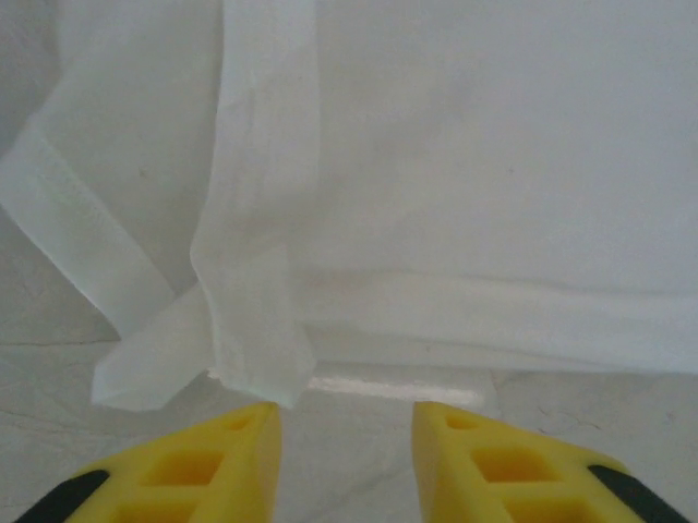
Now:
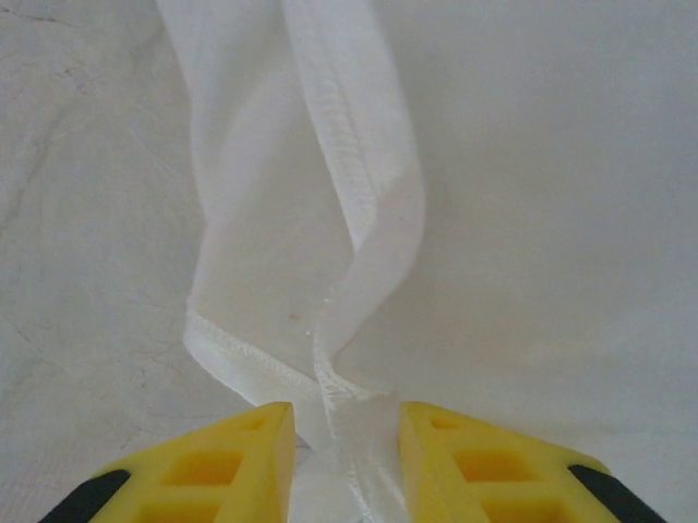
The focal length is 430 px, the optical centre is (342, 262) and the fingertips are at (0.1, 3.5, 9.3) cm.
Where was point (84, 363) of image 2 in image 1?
out of view
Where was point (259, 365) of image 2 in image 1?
[90, 220]
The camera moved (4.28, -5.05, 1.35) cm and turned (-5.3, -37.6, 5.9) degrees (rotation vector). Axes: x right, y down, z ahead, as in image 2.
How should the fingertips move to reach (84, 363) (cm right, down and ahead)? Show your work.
Match in image 1: out of view, so can't triangulate
Estimated depth ≈ 18.7 cm
Right of the camera ≈ -11.4 cm
Down from the camera ≈ 4.4 cm
From the fingertips = (right, down, depth) - fingertips = (-11.4, 4.4, 18.7) - (0.1, 3.5, 9.3) = (-11.5, 0.9, 9.4) cm
Between the fingers? no
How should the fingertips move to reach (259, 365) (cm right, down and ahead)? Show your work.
Match in image 1: (90, 220)
Lens distortion: small
Without the rotation = (90, 220) rotated by (5.3, 37.6, -5.9) degrees = (391, 196)
Parallax in y = 196 - 365 = -169 px
Pixels from centre = 196 - 262 = -66 px
Depth = (focal length × move down - pixels from centre × move ahead) / parallax = (430 × (-5.05) - (-66) × 1.35) / (-169) = (-2171.5 - (-89.1)) / (-169) = -2082.4 / (-169) = 12.3 cm
Right of the camera = (x - centre x) × depth / focal length = (259 - 342) × 12.3 / 430 = -2.4 cm
Down from the camera = (y - centre y) × depth / focal length = (365 - 262) × 12.3 / 430 = 2.9 cm
From the fingertips = (right, down, depth) - fingertips = (-2.4, 2.9, 12.3) - (0.1, 3.5, 9.3) = (-2.5, -0.6, 3.0) cm
Between the fingers? no
